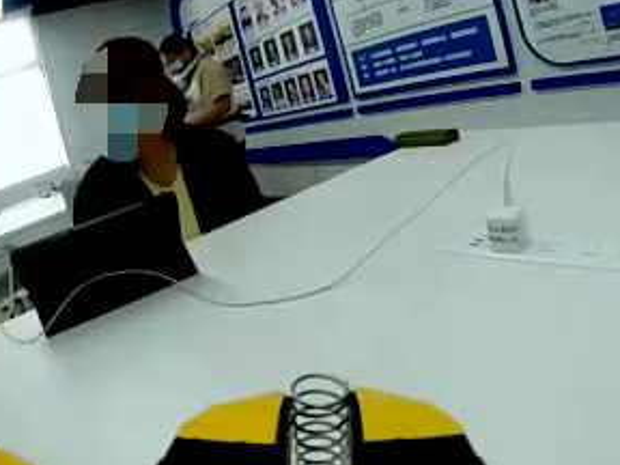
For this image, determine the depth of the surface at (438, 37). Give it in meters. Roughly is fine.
Approximately 2.23 meters

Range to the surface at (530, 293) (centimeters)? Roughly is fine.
Approximately 34 centimeters

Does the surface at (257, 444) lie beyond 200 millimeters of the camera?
No

